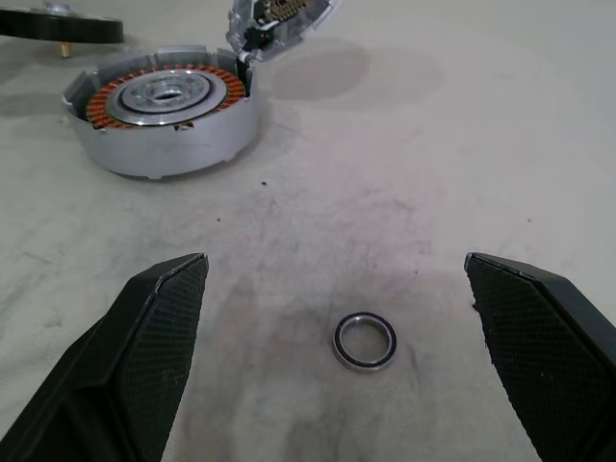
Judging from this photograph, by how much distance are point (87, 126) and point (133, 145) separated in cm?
2.3

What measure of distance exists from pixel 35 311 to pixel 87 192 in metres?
0.06

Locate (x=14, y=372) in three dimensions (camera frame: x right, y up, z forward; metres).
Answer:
(-0.093, -0.045, 0.120)

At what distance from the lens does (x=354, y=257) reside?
151mm

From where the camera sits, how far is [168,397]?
76 mm

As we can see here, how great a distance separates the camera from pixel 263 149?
0.653 feet

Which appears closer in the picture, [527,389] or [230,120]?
[527,389]

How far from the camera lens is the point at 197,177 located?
18.4cm

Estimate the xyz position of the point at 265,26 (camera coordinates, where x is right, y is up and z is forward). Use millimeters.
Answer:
(-20, 106, 196)

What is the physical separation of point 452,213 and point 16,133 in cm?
23.8

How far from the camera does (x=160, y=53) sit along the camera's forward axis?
0.21 meters

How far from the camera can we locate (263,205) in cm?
17.1

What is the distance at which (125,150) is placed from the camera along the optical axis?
0.546ft

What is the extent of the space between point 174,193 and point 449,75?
0.19 m

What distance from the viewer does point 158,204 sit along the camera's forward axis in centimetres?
17.1

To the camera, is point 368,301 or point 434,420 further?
point 368,301

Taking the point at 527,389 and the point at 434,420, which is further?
the point at 434,420
